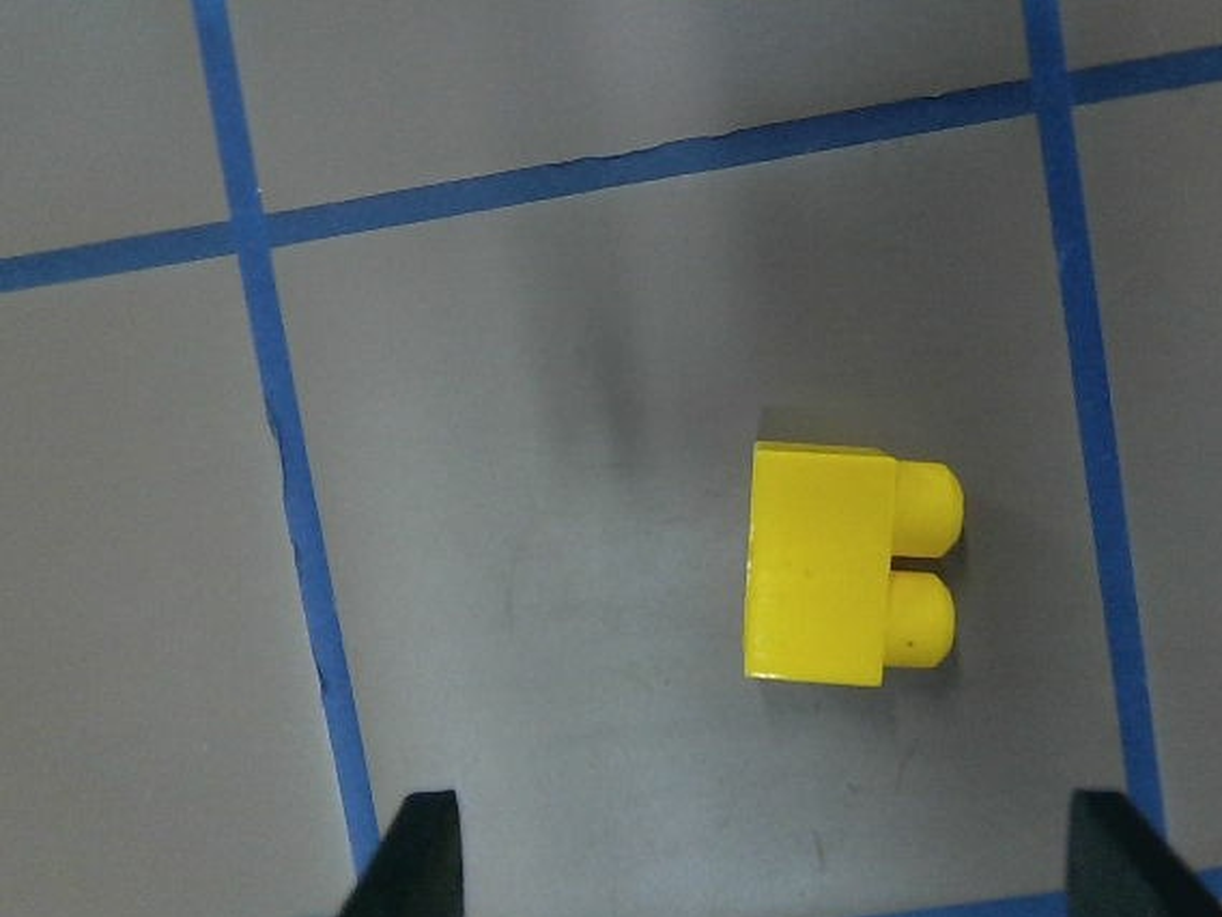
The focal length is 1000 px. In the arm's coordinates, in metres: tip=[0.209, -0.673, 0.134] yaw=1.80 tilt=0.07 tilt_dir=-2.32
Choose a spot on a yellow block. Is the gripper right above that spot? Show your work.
Yellow block: at (840, 511)
Spot straight below the gripper: (760, 640)
Error right in the picture ≈ 0.022 m
Error up in the picture ≈ 0.035 m
Picture right, in the arm's axes = (cos(yaw), sin(yaw)) = (cos(1.80), sin(1.80)) = (-0.227, 0.974)
Picture up, in the arm's axes = (-sin(yaw), cos(yaw)) = (-0.974, -0.227)
Move = error right × picture right + error up × picture up = 0.022 × (-0.227, 0.974) + 0.035 × (-0.974, -0.227) = (-0.039, 0.013) m
Goal = tip + move = (0.209, -0.673) + (-0.039, 0.013) = (0.170, -0.660) m
Distance to move = √((-0.039)² + 0.013²) = 0.041 m
Lined up (within 0.02 m)? 0.041 ≥ 0.02, so no
